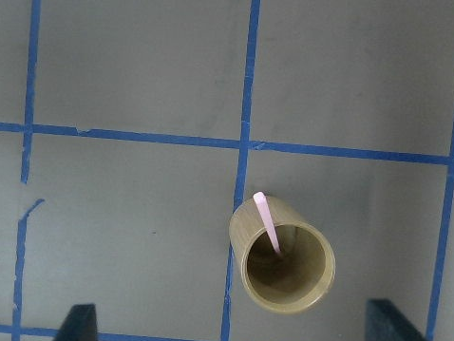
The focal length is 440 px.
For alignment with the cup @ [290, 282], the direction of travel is right.
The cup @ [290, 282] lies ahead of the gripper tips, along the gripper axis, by 10 in.
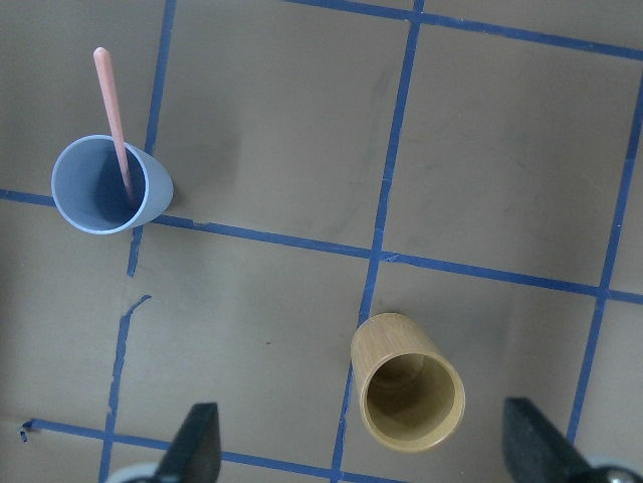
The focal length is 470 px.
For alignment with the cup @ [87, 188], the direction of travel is left.
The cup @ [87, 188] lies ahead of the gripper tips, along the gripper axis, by 11 in.
